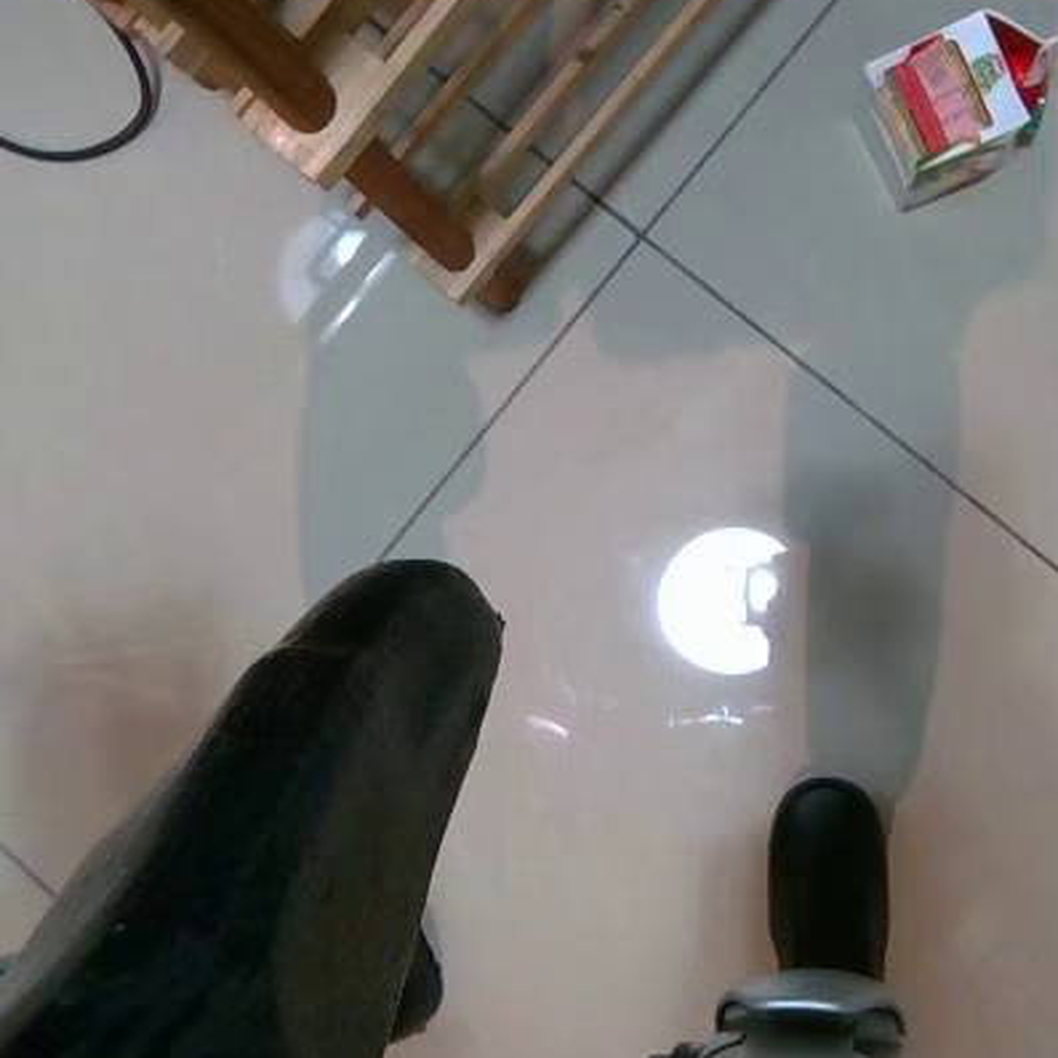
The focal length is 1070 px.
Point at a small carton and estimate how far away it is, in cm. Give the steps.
Position in the image: (958, 97)
Edges: (869, 146), (1054, 58)
Size in pixels = √((1054 - 869)² + (146 - 58)²) = 205 px
Physical size ≈ 11.3 cm
Depth = focal length · physical size / size in pixels = 1070 · 11.3 / 205 = 59.0 cm
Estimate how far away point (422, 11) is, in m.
0.425
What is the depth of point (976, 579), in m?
0.654
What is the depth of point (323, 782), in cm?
6.5
